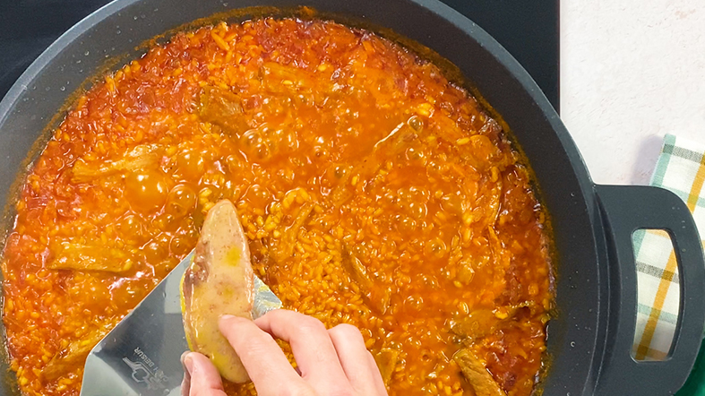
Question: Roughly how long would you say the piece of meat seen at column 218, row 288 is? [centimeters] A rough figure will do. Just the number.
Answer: 10

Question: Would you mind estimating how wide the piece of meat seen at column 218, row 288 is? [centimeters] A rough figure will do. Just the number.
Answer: 4

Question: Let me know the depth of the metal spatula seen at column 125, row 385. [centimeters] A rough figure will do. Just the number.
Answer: 46

